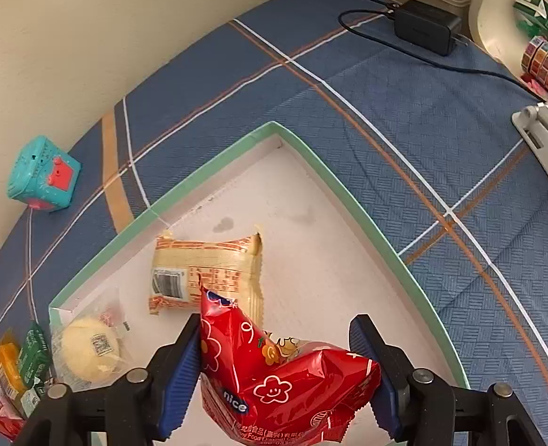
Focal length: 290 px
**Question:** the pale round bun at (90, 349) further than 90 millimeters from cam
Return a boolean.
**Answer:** True

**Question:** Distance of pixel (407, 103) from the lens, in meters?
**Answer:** Its depth is about 0.219 meters.

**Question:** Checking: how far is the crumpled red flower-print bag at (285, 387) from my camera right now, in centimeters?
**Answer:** Approximately 7.8 centimeters.

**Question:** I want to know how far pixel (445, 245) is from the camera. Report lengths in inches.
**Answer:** Somewhere near 6.8 inches.

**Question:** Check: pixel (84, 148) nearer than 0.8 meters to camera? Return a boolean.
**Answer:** True

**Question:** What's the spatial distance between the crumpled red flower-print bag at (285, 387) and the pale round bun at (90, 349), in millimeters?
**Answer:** Around 190 millimeters.

